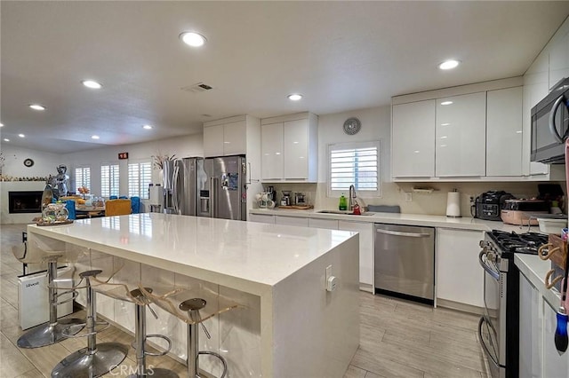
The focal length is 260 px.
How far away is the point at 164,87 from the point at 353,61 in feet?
6.66

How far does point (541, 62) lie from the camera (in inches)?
81.9

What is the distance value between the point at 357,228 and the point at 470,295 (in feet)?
4.17

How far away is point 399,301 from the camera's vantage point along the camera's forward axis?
9.70 feet

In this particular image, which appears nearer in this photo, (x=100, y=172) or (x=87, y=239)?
(x=87, y=239)

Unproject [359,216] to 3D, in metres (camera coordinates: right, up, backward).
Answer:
(0.91, -0.34, -3.16)

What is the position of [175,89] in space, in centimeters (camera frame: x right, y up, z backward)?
(-124, 113, -296)

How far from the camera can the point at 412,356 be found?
2004mm

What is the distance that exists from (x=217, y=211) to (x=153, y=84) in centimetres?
213

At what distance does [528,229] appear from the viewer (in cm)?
221

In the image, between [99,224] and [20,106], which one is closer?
[99,224]

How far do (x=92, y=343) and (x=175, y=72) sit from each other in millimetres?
2368

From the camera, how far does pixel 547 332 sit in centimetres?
110

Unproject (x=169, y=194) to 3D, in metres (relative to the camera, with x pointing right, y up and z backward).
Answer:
(-2.18, -0.11, -4.95)

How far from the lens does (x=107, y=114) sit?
403 cm

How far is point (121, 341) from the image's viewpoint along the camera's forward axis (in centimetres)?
216

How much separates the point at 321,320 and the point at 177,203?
4.01 metres

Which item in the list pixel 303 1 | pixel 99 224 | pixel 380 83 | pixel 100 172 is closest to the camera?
pixel 303 1

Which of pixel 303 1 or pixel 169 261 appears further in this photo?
pixel 303 1

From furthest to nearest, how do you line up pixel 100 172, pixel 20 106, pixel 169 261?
pixel 100 172
pixel 20 106
pixel 169 261

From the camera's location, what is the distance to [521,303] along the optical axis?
1.43 meters

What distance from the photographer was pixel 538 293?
3.90 ft

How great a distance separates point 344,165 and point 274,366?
3277 mm
